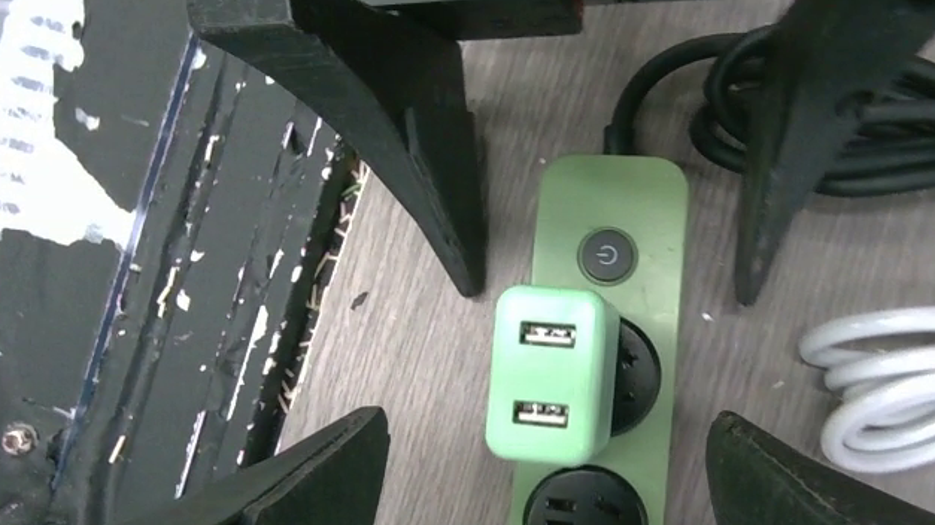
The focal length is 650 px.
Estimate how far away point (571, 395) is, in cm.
14.4
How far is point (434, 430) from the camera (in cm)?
22.2
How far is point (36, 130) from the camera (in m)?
0.226
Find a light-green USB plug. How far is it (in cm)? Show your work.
Location: (555, 331)
Opposite edges: (545, 463), (560, 289)
Size in pixels = √((560 − 545)² + (463 − 289)²) = 175 px
Physical size ≈ 3.9 cm
Distance = focal length × physical size / size in pixels = 650 × 3.9 / 175 = 14.5 cm
